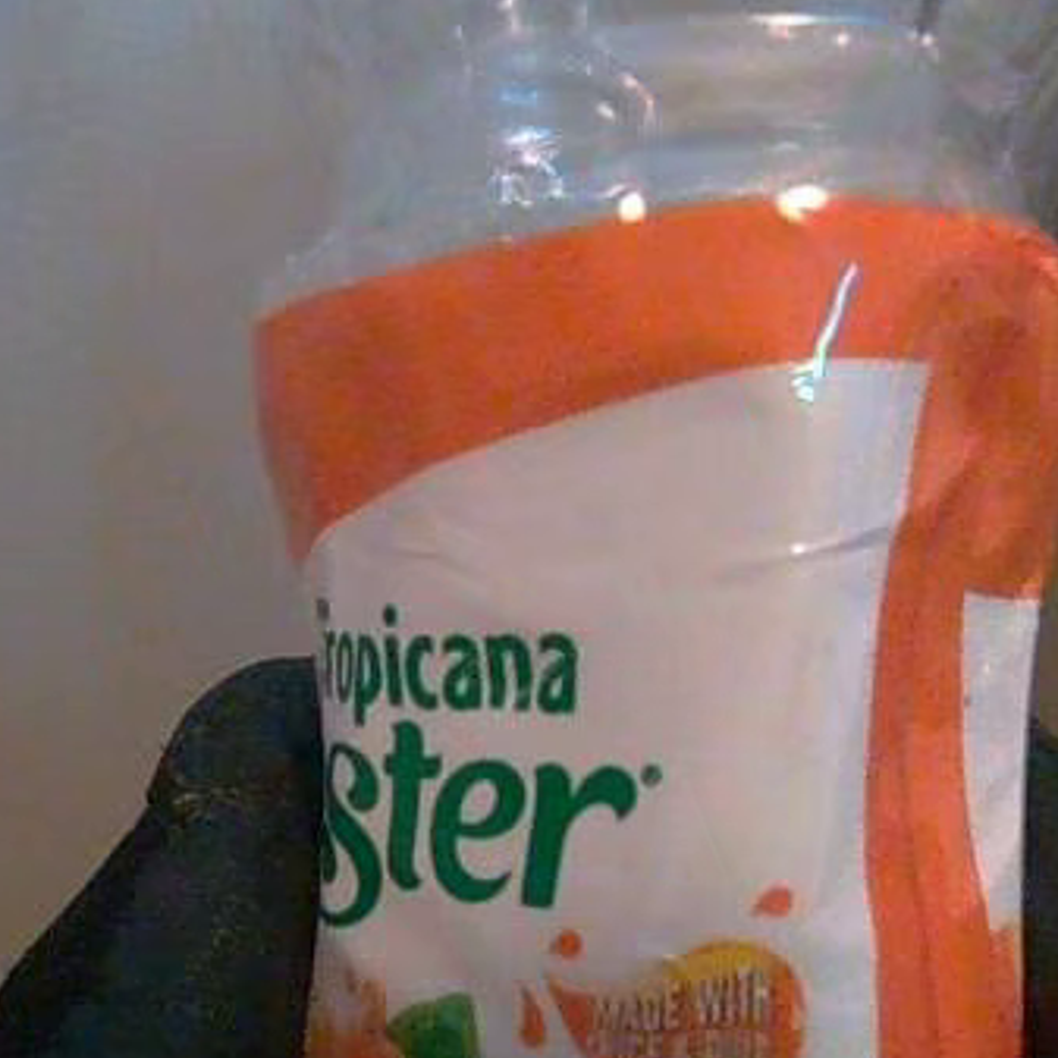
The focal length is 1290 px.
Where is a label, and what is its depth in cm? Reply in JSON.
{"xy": [670, 503], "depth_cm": 6.2}
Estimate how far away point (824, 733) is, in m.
0.062
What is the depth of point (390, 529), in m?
0.068
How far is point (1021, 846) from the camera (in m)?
0.068
